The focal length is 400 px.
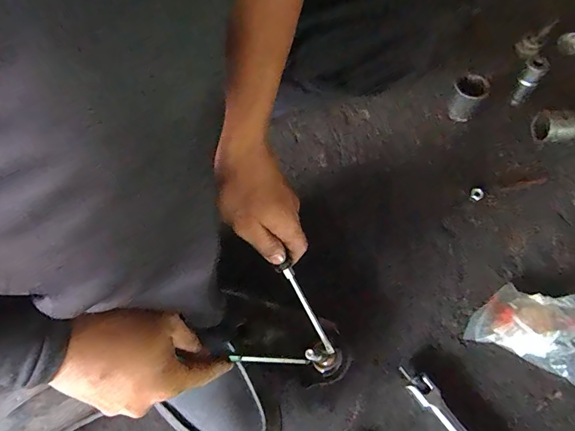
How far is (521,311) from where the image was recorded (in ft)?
1.665

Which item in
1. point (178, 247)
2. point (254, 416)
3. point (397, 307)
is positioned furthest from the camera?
point (397, 307)

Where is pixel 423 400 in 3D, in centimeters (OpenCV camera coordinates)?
(15.9, 21.6, 46.5)

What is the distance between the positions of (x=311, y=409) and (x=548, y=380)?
0.941 feet

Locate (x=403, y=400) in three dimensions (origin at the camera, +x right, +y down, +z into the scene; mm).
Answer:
(139, 222, 478)

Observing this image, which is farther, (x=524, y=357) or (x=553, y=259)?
(x=553, y=259)

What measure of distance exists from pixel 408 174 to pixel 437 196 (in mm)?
58

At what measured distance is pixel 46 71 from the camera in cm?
8.7

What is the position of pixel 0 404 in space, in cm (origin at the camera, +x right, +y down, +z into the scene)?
(-34.2, 22.6, 47.6)

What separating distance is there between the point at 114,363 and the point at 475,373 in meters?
0.415

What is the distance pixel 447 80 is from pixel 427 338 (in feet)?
1.371

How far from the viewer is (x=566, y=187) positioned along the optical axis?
618 millimetres

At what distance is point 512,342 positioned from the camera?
1.616 ft

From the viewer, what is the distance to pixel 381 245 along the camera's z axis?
23.29 inches

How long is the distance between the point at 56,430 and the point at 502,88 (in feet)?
3.222

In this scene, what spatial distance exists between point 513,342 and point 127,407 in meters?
0.444

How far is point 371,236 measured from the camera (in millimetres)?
599

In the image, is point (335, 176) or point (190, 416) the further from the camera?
point (335, 176)

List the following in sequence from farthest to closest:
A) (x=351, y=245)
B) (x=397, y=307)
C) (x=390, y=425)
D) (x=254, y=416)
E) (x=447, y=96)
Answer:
1. (x=447, y=96)
2. (x=351, y=245)
3. (x=397, y=307)
4. (x=390, y=425)
5. (x=254, y=416)

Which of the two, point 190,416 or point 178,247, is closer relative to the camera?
point 178,247

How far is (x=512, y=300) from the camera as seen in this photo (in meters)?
0.519

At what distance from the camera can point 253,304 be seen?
51.9 centimetres

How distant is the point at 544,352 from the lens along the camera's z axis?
0.482 metres
